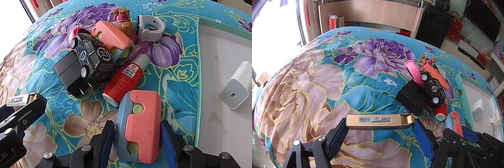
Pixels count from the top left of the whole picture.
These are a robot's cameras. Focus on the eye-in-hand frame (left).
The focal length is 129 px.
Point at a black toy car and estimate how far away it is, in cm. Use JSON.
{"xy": [92, 57], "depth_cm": 12.4}
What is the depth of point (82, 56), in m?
0.13
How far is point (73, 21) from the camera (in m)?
0.26
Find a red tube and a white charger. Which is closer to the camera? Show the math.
Red tube: pixel (126, 78), depth: about 13.9 cm
White charger: pixel (239, 91), depth: about 9.7 cm
Depths: 9.7 < 13.9
Closer: white charger
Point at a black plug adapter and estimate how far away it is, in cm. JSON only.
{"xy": [69, 74], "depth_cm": 13.9}
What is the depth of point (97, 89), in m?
0.16
